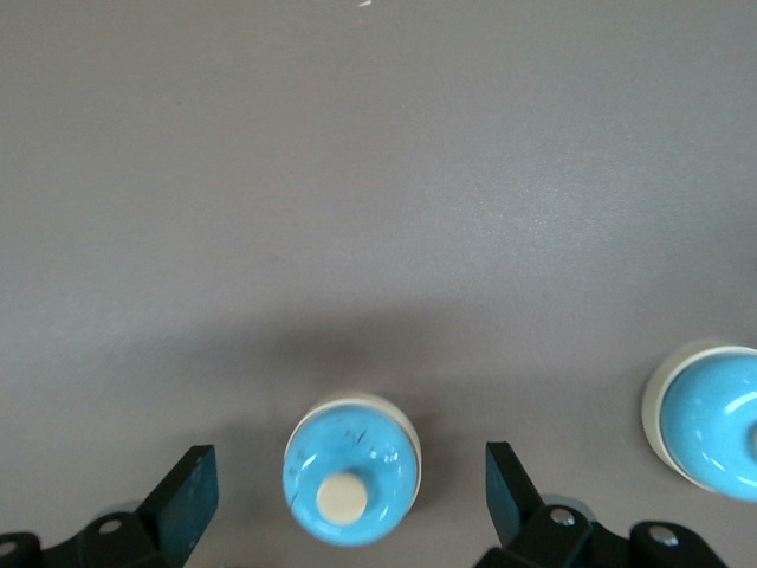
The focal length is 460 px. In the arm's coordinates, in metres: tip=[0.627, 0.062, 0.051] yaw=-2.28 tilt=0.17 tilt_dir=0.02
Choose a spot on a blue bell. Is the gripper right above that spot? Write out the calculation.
Blue bell: pixel (350, 471)
Going straight down, the gripper lands at: (359, 434)
Offset right in the picture ≈ -0.003 m
Offset up in the picture ≈ -0.013 m
Picture right, in the arm's axes = (cos(yaw), sin(yaw)) = (cos(-2.28), sin(-2.28)) = (-0.651, -0.759)
Picture up, in the arm's axes = (-sin(yaw), cos(yaw)) = (0.759, -0.651)
Move = offset right × picture right + offset up × picture up = -0.003 × (-0.651, -0.759) + (-0.013) × (0.759, -0.651) = (-0.008, 0.011) m
Goal = tip + move = (0.627, 0.062) + (-0.008, 0.011) = (0.619, 0.073) m
Length of the move = √((-0.008)² + 0.011²) = 0.014 m
Lined up (within 0.02 m)? 0.014 < 0.02, so yes
